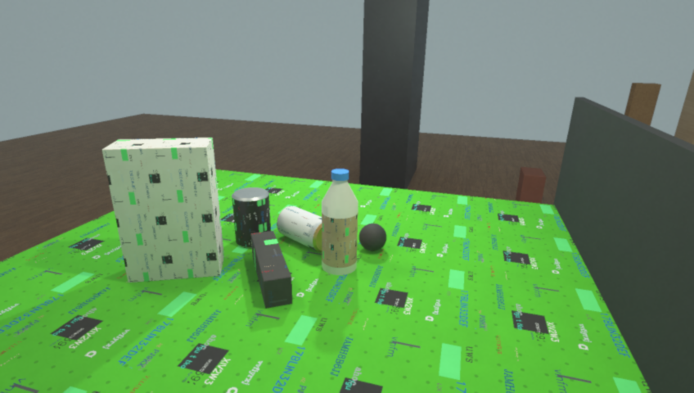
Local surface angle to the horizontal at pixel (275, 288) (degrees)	90 deg
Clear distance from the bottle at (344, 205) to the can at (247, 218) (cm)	14 cm
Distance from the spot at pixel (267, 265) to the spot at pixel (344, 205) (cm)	16 cm
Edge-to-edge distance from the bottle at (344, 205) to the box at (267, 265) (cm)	8 cm
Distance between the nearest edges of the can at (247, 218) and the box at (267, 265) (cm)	3 cm
